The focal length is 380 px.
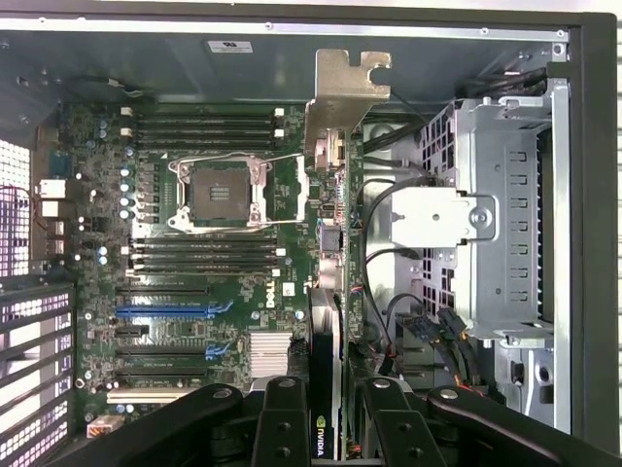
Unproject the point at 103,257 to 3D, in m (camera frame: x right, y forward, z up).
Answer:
(-0.201, 0.369, -0.019)

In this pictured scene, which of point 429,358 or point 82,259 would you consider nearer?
point 429,358

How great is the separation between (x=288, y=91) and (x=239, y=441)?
0.324 meters

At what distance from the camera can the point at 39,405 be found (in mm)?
325

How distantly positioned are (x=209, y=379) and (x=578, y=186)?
0.351 meters

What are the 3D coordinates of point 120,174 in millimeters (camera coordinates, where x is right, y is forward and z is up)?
(-188, 378, 63)

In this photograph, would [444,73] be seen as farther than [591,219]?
Yes

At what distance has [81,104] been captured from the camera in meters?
0.369

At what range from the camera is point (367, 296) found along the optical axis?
37.3 centimetres

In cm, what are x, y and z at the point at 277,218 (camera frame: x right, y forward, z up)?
(-3.3, 38.2, 1.9)

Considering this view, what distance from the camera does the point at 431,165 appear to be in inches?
14.64

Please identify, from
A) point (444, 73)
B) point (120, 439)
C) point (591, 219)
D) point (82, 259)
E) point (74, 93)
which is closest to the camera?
point (120, 439)

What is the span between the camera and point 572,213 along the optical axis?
245 millimetres

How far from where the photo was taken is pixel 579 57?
246 millimetres

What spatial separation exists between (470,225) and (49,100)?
1.217 ft

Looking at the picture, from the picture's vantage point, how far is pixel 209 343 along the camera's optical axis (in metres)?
0.379

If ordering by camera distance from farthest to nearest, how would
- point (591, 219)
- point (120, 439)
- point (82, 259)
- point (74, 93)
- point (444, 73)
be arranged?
point (82, 259) > point (74, 93) > point (444, 73) > point (591, 219) > point (120, 439)

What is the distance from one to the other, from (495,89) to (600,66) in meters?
0.069

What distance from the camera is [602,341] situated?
24.2 cm

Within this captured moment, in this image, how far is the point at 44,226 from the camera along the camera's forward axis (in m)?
0.355

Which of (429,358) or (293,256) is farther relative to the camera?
(293,256)

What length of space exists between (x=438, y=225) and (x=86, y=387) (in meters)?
0.369

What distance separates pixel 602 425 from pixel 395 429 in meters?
0.244
